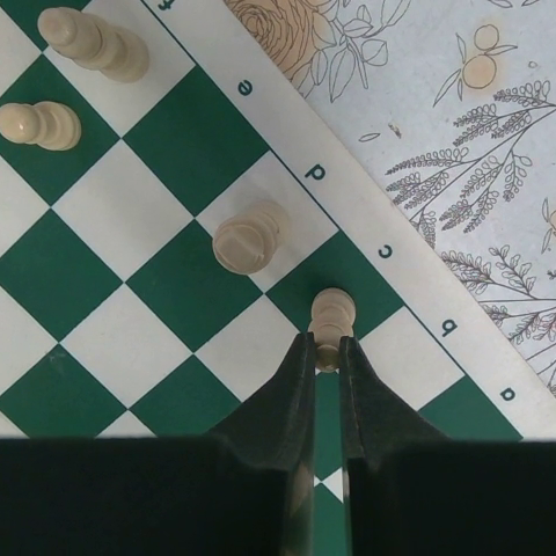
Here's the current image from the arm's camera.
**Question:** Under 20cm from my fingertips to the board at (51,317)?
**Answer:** Yes.

